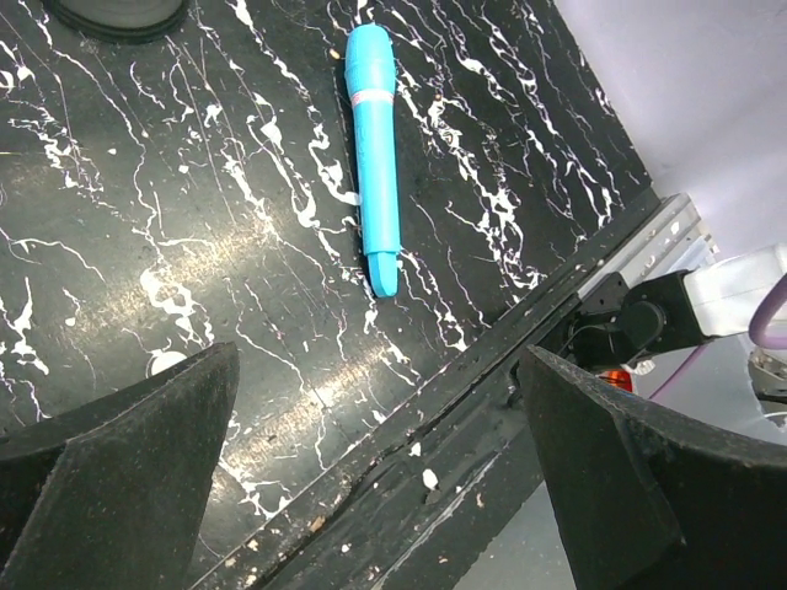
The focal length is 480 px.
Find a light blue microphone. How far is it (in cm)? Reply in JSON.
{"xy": [370, 70], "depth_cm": 40.7}
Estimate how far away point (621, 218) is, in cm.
58.5
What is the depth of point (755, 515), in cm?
5.7
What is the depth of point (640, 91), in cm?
59.2
